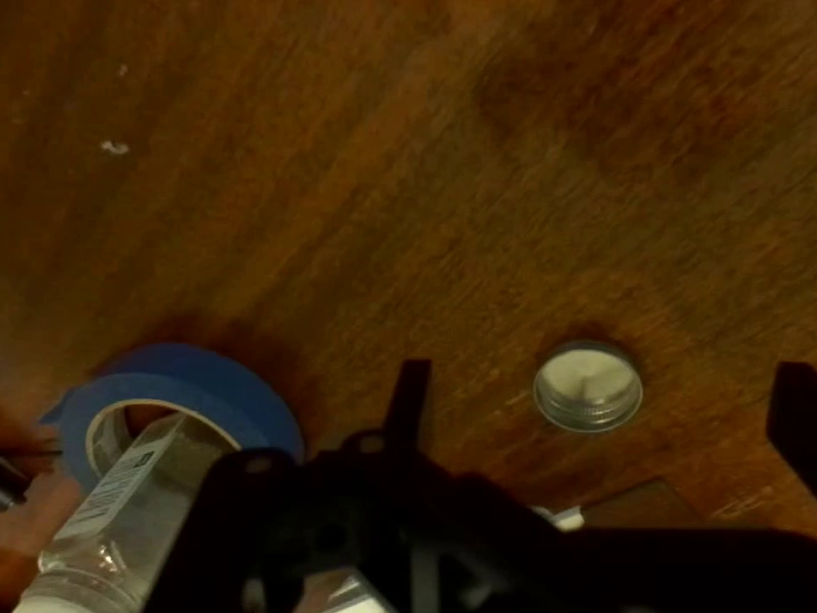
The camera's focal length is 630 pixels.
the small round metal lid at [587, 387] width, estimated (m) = 0.046
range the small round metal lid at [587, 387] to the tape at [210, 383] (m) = 0.163
